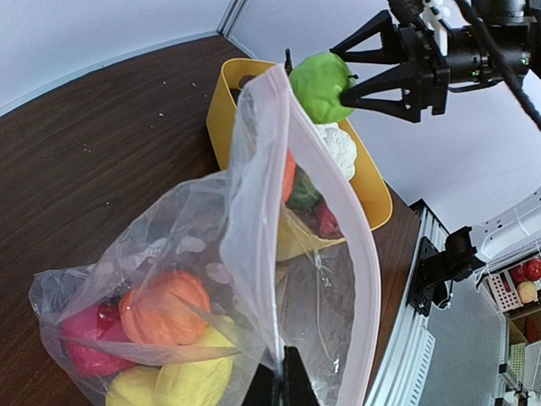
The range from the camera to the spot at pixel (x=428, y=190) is 68 centimeters.
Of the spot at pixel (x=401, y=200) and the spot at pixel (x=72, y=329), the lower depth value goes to the spot at pixel (x=72, y=329).
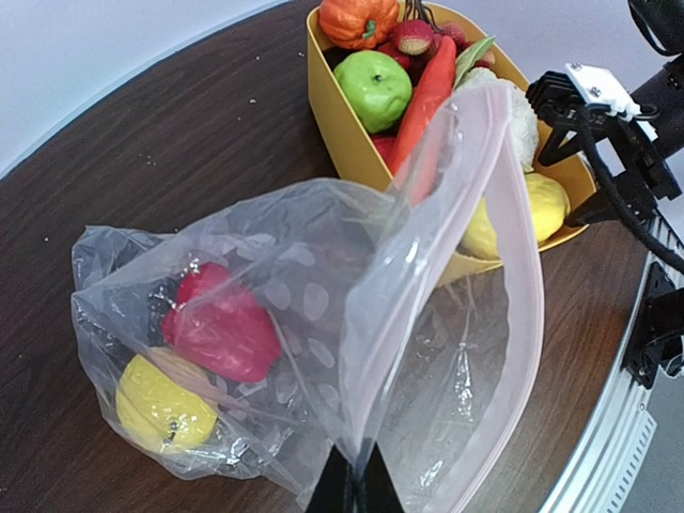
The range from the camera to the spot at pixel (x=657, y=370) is 36 centimeters.
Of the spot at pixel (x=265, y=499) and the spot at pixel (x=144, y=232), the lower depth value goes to the spot at pixel (x=265, y=499).
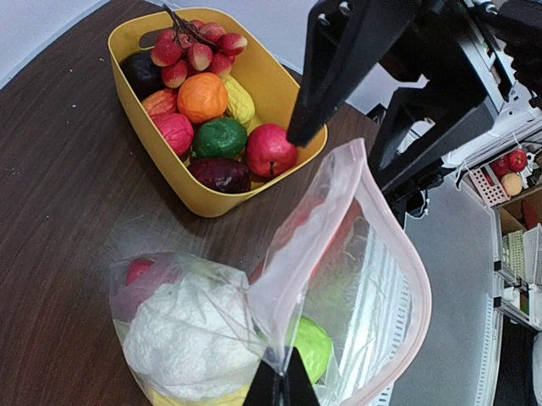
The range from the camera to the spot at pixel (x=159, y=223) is 35 centimeters.
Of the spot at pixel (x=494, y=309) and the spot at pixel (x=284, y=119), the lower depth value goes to the spot at pixel (x=284, y=119).
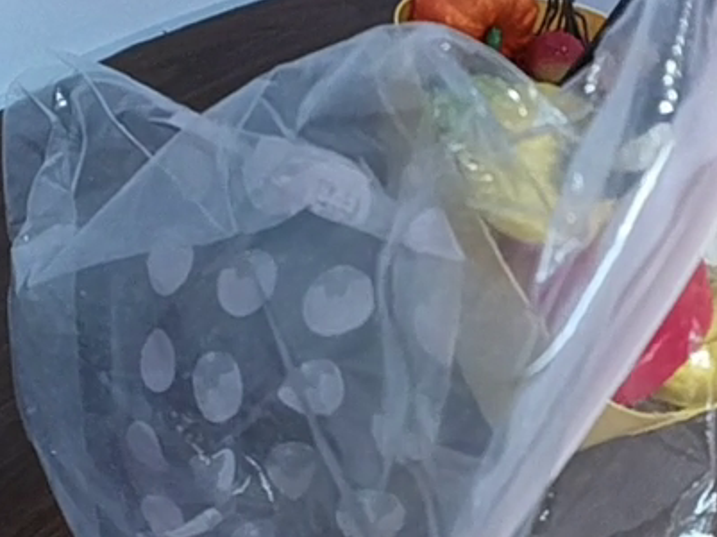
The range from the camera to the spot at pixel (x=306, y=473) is 18 centimeters.
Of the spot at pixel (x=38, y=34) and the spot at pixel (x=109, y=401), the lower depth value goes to the spot at pixel (x=109, y=401).
